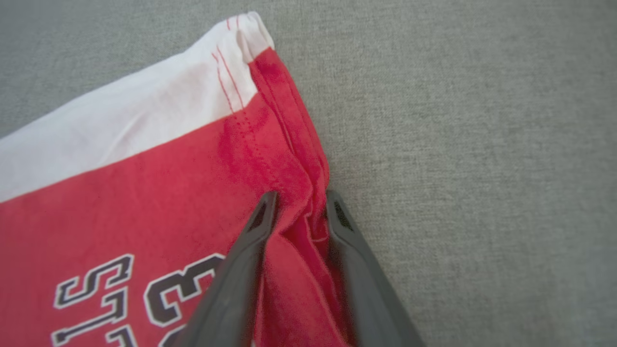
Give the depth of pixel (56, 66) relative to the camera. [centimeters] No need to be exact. The camera is 12 cm from pixel (56, 66).
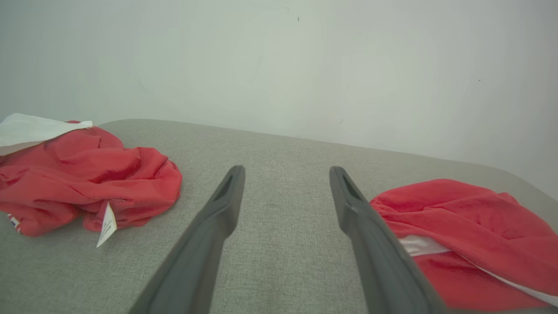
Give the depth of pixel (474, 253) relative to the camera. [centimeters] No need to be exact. The camera is 19 cm from pixel (474, 253).
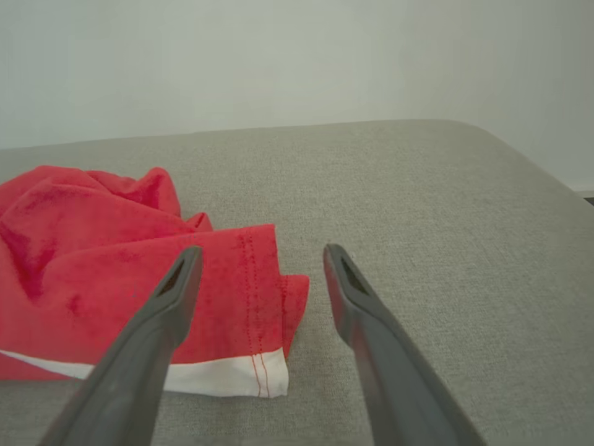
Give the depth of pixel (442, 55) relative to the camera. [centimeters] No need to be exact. The camera is 60 cm from pixel (442, 55).
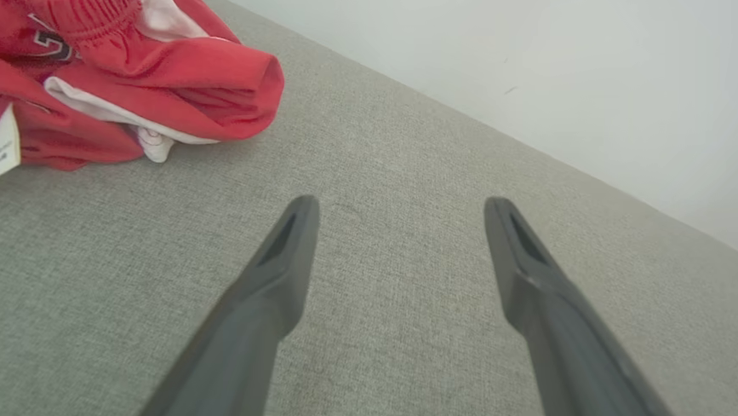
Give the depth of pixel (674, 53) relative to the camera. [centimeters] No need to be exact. The camera is 57 cm from pixel (674, 53).
